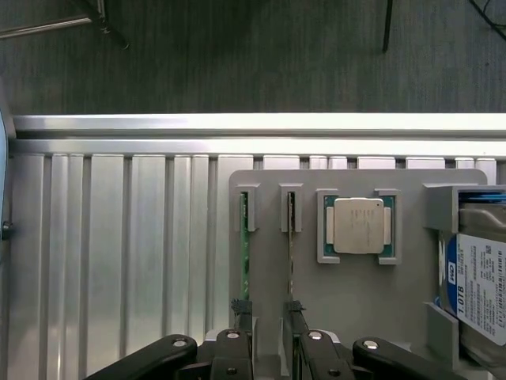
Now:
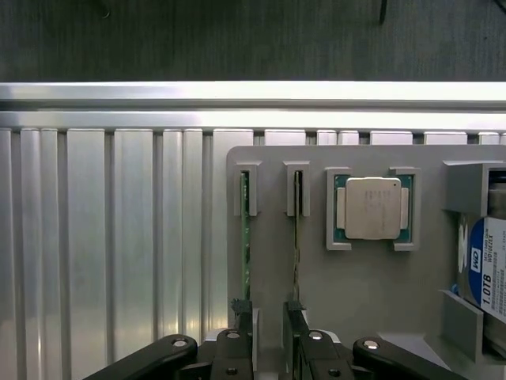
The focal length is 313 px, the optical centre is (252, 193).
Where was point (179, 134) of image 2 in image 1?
[188, 159]
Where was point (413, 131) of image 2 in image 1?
[395, 157]
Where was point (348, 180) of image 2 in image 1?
[336, 200]
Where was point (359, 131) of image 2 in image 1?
[347, 156]
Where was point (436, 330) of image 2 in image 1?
[422, 340]
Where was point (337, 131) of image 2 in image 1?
[328, 156]
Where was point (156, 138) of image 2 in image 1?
[168, 162]
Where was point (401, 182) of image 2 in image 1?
[383, 202]
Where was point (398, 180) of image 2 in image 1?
[381, 200]
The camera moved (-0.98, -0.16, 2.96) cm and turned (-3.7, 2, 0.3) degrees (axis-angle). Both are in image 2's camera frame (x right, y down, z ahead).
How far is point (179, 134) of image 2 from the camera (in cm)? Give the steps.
Match in image 1: (188, 159)
Lens distortion: small
Without the rotation = (188, 159) rotated by (3.7, -2, -0.3) degrees = (176, 138)
Disparity in y = 138 - 134 = 4 px, too small to triangulate
Depth by eye: about 24.3 cm
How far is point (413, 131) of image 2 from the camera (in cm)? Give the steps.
Match in image 1: (395, 157)
Lens distortion: small
Without the rotation = (395, 157) rotated by (3.7, -2, -0.3) degrees = (383, 136)
Disparity in x = 383 - 413 = -30 px
Pixels from centre = 383 - 252 = 131 px
Depth = (focal length * move right - pixels from centre * move ahead) / disparity = (313 * (-0.98) - 131 * 2.96) / (-30) = (-306.74 - 387.76) / (-30) = -694.5 / (-30) = 23.1 cm
